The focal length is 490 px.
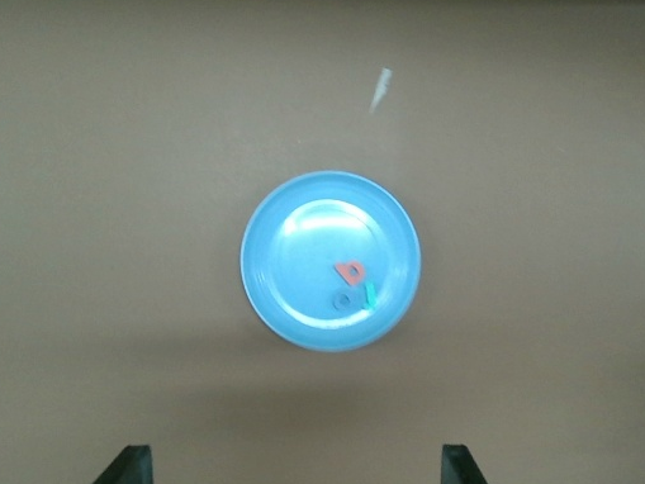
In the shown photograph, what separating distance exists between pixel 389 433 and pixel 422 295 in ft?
0.554

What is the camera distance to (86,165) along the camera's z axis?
0.546m

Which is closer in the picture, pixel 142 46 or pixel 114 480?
pixel 114 480

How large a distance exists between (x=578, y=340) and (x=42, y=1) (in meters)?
0.721

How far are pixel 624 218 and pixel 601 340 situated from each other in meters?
0.151

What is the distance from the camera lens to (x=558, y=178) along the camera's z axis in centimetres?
58.4

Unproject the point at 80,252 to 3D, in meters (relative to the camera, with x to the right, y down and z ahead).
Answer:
(-0.268, 0.012, 0.546)

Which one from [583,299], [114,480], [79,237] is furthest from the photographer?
[583,299]

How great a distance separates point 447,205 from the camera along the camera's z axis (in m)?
0.575

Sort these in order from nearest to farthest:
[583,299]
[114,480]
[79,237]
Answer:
1. [114,480]
2. [79,237]
3. [583,299]

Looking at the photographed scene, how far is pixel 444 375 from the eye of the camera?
57.5 cm

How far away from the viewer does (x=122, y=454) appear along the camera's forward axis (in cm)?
13.8

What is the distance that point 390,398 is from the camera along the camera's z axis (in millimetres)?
570

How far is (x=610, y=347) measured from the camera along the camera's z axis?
0.590 meters

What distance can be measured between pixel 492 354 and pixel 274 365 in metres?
0.260

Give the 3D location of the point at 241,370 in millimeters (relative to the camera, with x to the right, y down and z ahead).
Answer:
(-93, 148, 558)

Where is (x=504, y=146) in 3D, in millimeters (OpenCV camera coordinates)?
(214, -112, 580)

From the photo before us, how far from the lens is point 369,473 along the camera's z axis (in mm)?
567

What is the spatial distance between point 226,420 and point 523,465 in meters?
0.366

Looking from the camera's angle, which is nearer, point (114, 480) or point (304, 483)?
point (114, 480)

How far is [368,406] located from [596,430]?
290mm

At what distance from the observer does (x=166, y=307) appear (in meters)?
0.552
